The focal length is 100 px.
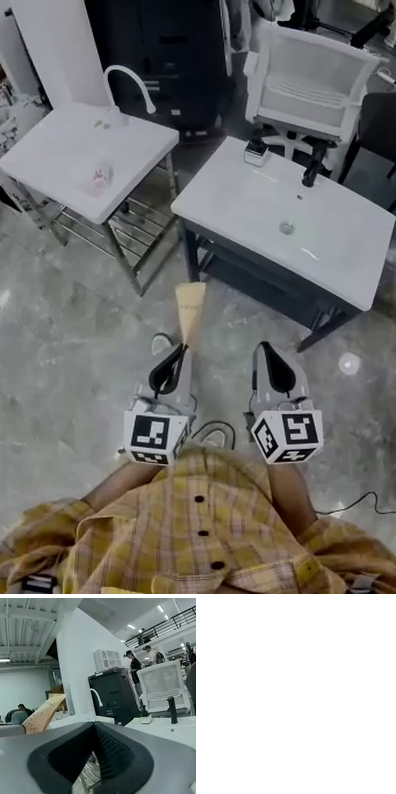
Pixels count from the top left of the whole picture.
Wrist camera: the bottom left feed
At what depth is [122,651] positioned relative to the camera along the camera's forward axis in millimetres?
4011

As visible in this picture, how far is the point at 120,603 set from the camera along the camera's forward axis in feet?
14.944

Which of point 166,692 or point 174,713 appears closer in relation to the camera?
point 174,713

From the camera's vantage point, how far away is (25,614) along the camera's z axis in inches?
50.67

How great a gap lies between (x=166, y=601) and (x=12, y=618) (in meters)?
7.098

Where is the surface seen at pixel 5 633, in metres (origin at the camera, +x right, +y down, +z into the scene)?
(-2.468, -1.495, 1.806)

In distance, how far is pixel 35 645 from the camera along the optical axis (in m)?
2.890

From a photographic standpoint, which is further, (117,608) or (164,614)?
(117,608)

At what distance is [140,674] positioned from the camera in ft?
3.364

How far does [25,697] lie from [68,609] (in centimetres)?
384.5

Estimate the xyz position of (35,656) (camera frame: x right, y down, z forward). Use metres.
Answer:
(-2.662, -1.557, 3.682)

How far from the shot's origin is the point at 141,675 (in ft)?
3.350

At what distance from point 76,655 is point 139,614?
578.7 centimetres

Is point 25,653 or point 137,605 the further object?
point 137,605

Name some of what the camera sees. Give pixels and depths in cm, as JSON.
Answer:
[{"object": "pack", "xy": [43, 711], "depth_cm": 18.1}]

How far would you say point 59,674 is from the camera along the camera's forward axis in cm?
313.0

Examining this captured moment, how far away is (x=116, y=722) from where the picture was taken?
4.866ft

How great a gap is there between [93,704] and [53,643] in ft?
8.476
